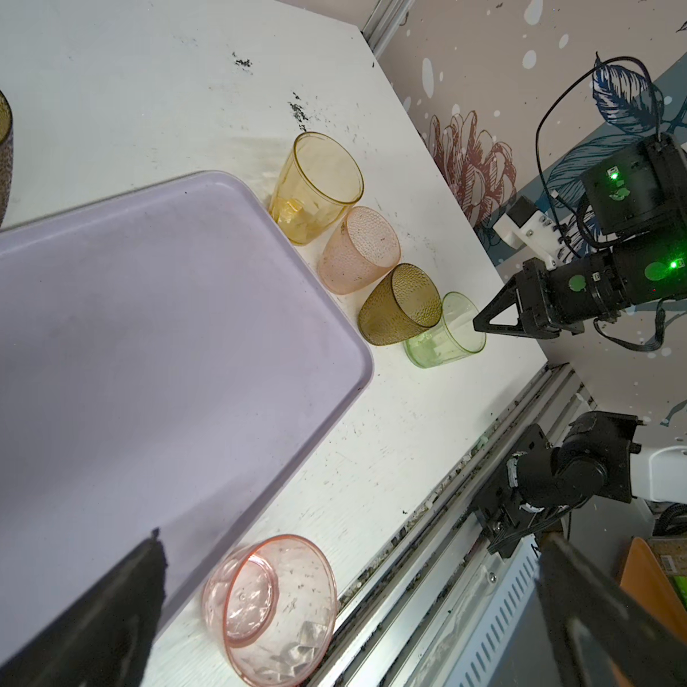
the amber-yellow tumbler at (313, 196) vertical offset from gripper line, end-effector frame	Up 1.2 in
fingertip plane to the tray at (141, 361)	8.1 in
side offset from the gripper to the amber-yellow tumbler at (313, 196)	Left 1.2 in
side shift to align with the tray	Left 6.4 in
the amber-yellow tumbler at (313, 196) forward offset from the jaw tips along the gripper's axis	13.0 in
